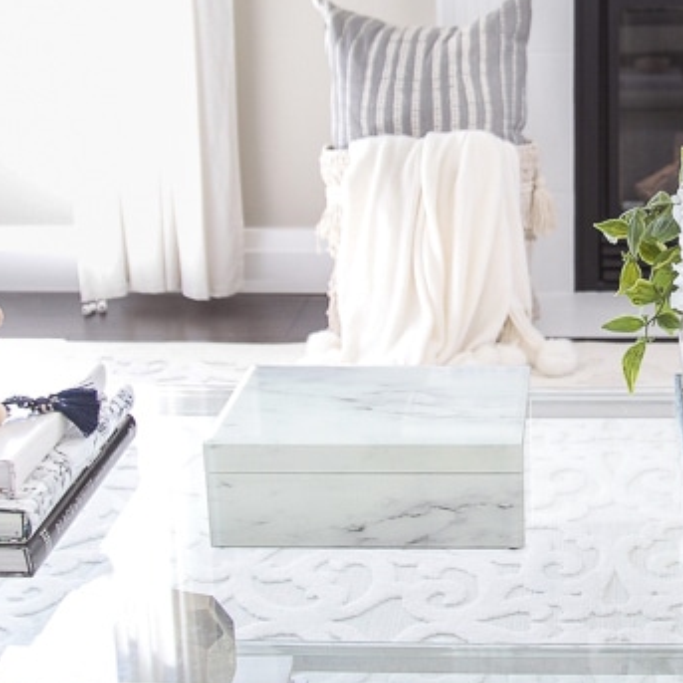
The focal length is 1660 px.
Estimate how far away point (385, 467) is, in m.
1.901
